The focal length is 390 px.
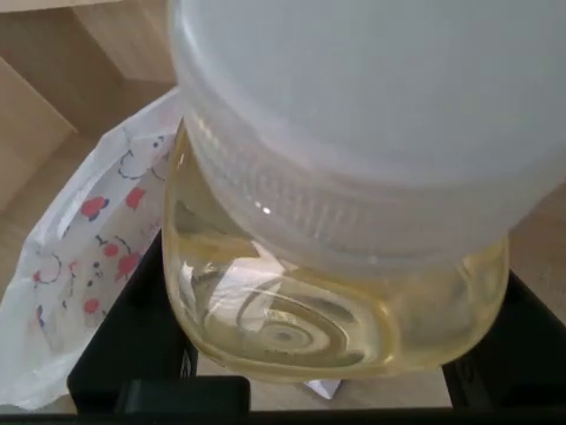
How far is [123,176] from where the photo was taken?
0.388m

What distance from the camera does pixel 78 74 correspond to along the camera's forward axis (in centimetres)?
65.9

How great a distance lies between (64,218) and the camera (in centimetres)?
36.7

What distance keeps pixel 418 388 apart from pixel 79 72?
0.699 metres

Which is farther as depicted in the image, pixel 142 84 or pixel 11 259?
pixel 142 84

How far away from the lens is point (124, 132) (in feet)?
1.208

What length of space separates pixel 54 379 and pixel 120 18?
1.752 feet

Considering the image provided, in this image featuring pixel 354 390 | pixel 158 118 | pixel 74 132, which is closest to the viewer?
pixel 354 390

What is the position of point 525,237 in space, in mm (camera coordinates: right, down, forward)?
(208, 22, 334)

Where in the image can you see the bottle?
(369, 236)

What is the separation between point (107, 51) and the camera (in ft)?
2.237

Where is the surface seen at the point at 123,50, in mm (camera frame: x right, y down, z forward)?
(-279, -283, 658)

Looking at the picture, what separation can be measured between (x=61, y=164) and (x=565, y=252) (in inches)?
27.95

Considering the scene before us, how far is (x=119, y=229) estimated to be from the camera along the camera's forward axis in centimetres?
41.7

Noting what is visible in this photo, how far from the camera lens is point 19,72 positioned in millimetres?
587

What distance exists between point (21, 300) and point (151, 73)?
1.550ft

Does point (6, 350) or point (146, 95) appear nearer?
point (6, 350)

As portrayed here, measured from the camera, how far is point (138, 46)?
0.632 meters
